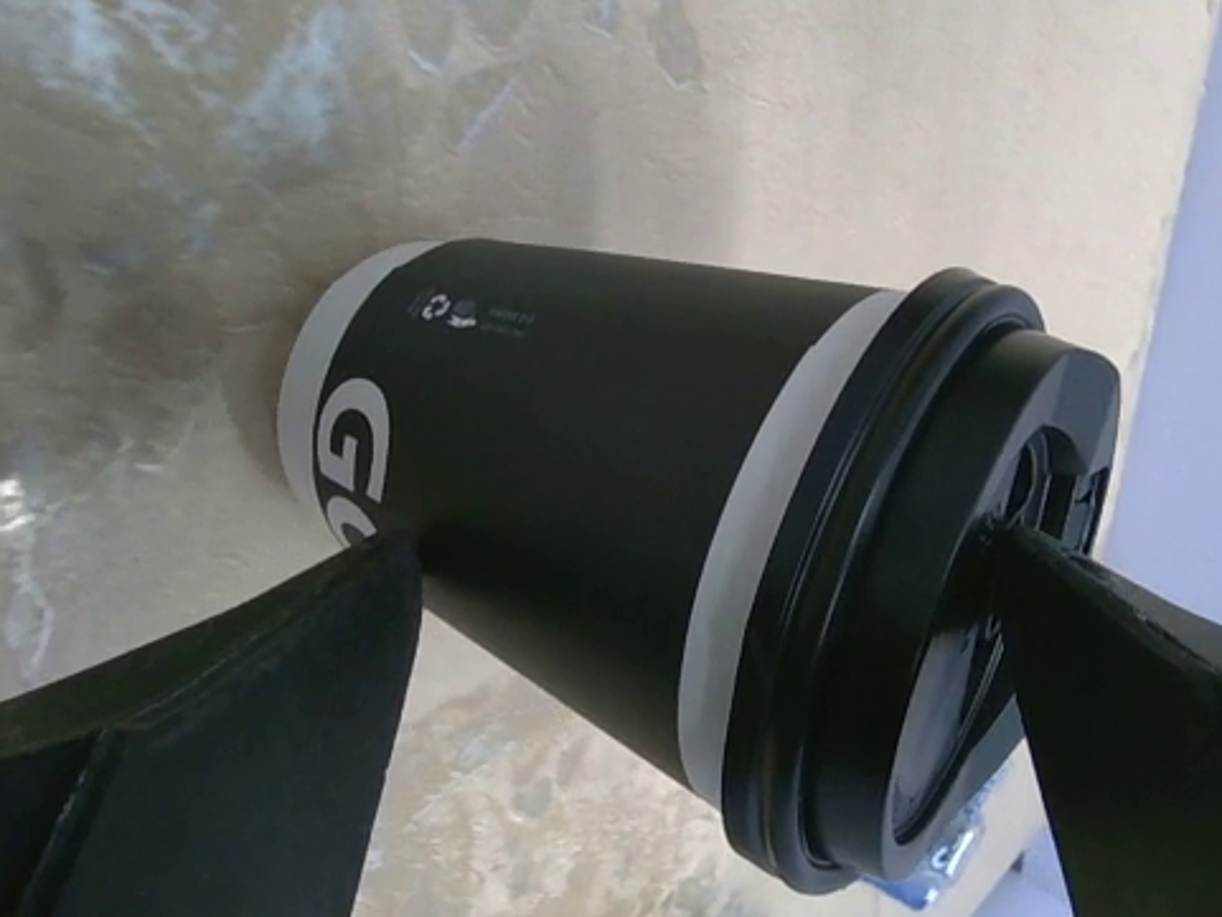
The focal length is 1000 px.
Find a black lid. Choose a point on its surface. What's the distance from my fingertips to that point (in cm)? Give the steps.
Where the fingertips would meet: pixel (706, 550), depth ≈ 14.9 cm
Black lid: pixel (875, 712), depth ≈ 10.7 cm
Ahead = object depth - fingertip depth = 10.7 - 14.9 = -4.2 cm
Right of the fingertips ≈ 1.8 cm
Down from the fingertips ≈ 1.2 cm
Straight-line distance = √(ahead² + right² + down²) = √((-4.2)² + 1.8² + 1.2²) = 4.7 cm
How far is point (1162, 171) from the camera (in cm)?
48.3
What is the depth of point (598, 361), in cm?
13.3
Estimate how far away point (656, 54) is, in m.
0.223
